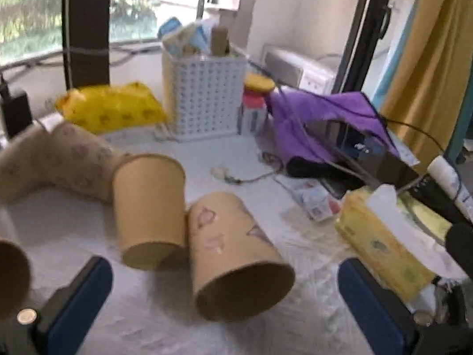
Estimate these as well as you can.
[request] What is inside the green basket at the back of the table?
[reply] The basket is white, not green; it holds assorted small items.
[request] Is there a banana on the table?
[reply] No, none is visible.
[request] In this image, which is closer: the plain brown cup near column 149, row 215 or the patterned paper cup near column 236, row 255?
[reply] The patterned paper cup.
[request] What's the grasp width for the plain brown cup near column 149, row 215?
[reply] 0.058 m.
[request] 0.03 m wide hole, the patterned paper cup near column 236, row 255 pass or not
Yes or no?
[reply] No.
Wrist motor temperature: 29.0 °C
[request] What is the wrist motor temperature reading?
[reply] 29.0 °C
[request] How much does the plain brown cup near column 149, row 215 measure along its longest side?
[reply] 0.096 m.
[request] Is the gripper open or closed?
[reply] The gripper is open, with its two fingers wide apart.
